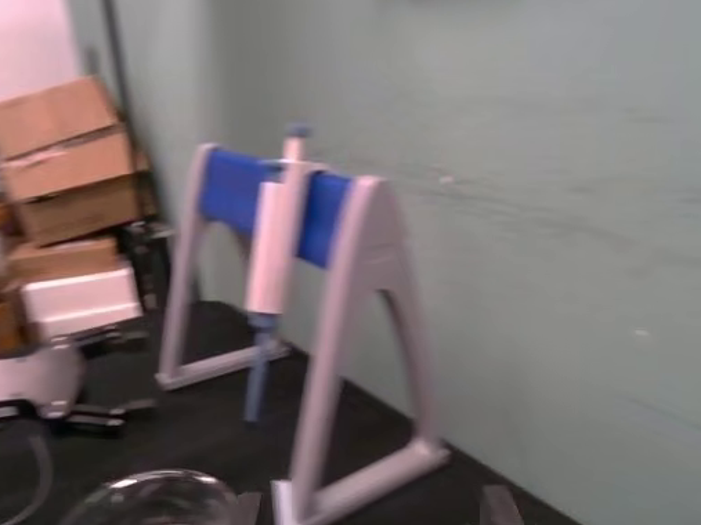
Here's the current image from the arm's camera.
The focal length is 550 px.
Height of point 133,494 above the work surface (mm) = 110
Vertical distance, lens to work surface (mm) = 339
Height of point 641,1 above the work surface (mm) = 401
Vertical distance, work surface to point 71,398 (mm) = 119
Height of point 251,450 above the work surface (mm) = 0
